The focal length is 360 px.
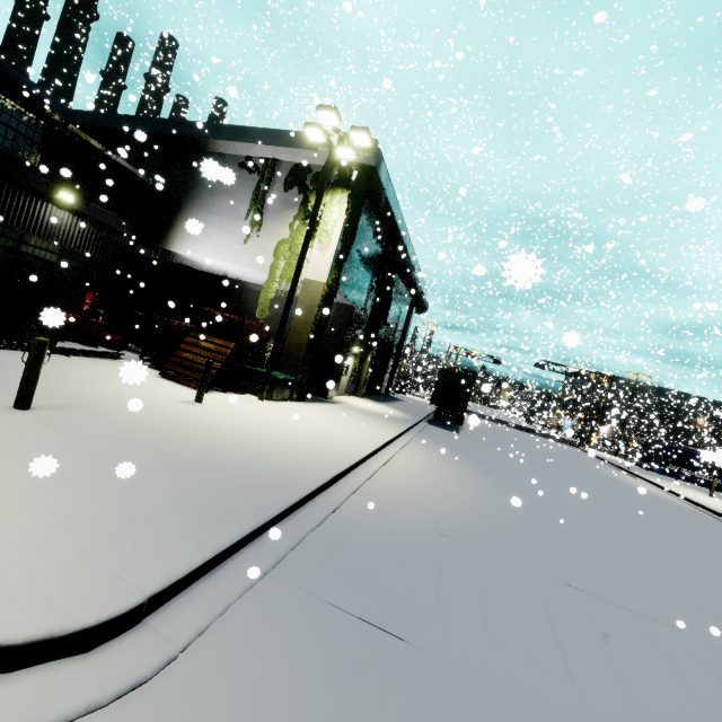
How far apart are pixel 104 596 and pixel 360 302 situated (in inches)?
751

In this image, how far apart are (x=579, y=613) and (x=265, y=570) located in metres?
4.34

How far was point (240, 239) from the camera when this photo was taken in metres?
16.2

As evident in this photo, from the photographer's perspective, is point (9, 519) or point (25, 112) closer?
point (9, 519)

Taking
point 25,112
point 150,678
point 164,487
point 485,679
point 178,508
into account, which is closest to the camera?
point 150,678

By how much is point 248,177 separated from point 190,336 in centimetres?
823

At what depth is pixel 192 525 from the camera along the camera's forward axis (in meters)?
3.90

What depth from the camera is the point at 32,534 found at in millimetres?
3100

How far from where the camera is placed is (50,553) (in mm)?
2943

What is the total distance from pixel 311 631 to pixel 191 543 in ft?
4.65

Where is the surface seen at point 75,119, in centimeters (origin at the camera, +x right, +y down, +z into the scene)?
(-1453, -1230, 1834)

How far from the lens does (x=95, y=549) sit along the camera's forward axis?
3117 millimetres

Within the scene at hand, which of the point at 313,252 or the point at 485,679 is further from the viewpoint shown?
the point at 313,252

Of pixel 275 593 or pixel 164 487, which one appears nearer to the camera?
pixel 275 593

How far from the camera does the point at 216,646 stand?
2836 millimetres

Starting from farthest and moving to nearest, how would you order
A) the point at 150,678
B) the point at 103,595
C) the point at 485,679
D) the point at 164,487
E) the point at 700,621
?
1. the point at 700,621
2. the point at 164,487
3. the point at 485,679
4. the point at 103,595
5. the point at 150,678

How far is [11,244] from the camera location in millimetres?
12617

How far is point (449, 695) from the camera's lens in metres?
3.00

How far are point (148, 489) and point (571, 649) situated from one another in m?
5.26

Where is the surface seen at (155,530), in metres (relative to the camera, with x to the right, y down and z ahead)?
(-2.06, 1.70, 3.62)

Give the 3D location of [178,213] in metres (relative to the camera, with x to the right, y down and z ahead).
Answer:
(-8.74, -7.06, 17.31)

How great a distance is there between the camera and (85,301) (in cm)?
1460

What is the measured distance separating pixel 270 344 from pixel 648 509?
18.3m
